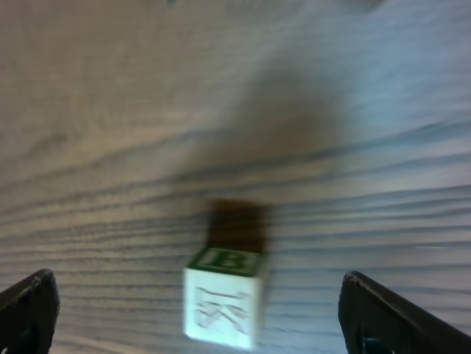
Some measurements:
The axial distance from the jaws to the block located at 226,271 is 3.4 centimetres.
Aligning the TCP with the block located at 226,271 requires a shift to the right.
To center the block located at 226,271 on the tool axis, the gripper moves 1.2 centimetres to the right and 2.4 centimetres down.
